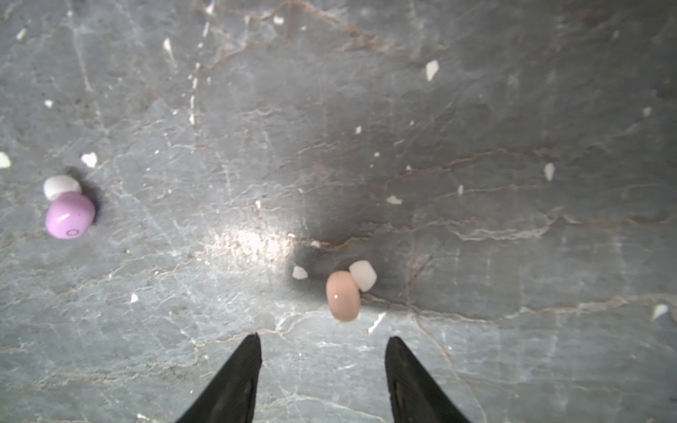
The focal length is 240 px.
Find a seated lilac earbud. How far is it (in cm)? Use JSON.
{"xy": [71, 212], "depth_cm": 10.9}
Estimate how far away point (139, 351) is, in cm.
14.4
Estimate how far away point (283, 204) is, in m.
0.108
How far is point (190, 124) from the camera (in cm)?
10.3
